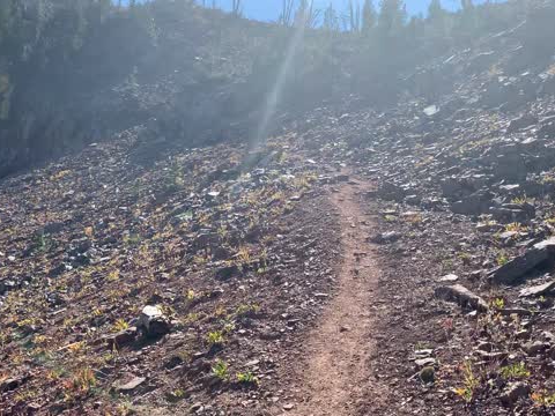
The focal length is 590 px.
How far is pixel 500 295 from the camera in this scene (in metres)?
11.8

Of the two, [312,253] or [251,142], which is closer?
[312,253]

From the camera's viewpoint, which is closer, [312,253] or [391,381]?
[391,381]

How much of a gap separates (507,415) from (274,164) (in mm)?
24298

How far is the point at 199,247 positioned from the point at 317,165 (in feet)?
38.3

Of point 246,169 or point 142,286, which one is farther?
point 246,169

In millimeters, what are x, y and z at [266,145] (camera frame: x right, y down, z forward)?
(-693, -3948, 36962)

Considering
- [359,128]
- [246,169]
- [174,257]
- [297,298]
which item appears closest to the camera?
[297,298]

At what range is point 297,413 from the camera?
9281mm

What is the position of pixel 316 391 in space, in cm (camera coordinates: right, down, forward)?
(64, 305, 984)

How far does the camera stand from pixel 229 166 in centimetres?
3246

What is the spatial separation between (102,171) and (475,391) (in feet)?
112

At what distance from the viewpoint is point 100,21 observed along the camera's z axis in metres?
64.2

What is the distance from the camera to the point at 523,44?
35.9m

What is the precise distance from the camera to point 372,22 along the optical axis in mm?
61310

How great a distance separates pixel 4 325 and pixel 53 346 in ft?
12.6

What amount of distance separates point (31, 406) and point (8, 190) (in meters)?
31.4

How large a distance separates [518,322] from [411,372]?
7.21 feet

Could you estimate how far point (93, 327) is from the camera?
604 inches

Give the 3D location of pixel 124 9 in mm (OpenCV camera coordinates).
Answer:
(-17729, -22938, 67946)

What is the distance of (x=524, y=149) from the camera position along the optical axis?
20955 mm

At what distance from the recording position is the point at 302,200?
23584mm

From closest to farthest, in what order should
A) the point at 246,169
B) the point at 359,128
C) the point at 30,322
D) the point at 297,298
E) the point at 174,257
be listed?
the point at 297,298
the point at 30,322
the point at 174,257
the point at 246,169
the point at 359,128
